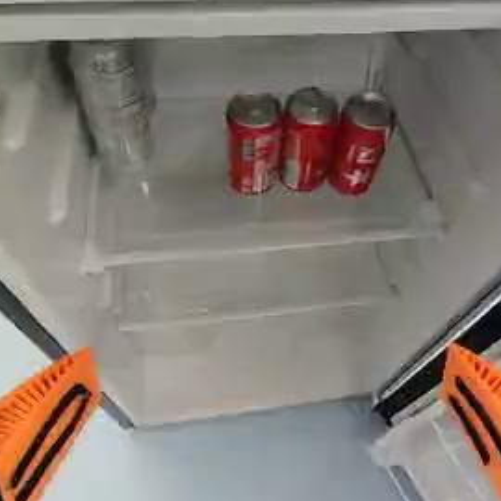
Width of the red soda can located at (312, 114) please.
A: 1 centimeter
B: 10 centimeters
C: 5 centimeters
D: 3 centimeters
C
How far does the red soda can located at (312, 114) extend at its longest?
A: 24 centimeters
B: 11 centimeters
C: 16 centimeters
D: 35 centimeters
B
Depth reading at the red soda can located at (312, 114)?
A: 44 centimeters
B: 20 centimeters
A
